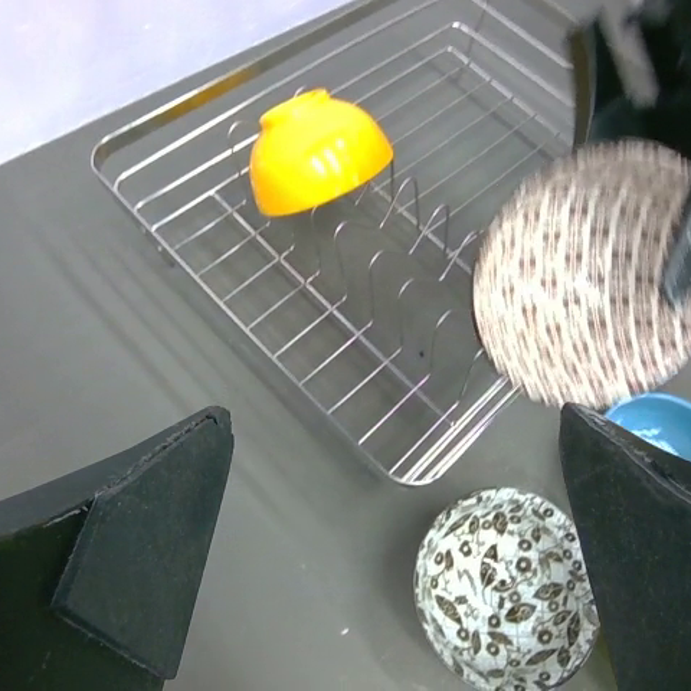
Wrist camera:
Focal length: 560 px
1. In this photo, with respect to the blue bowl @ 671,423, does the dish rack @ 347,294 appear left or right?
Left.
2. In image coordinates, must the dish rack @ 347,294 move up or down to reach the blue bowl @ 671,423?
Down.
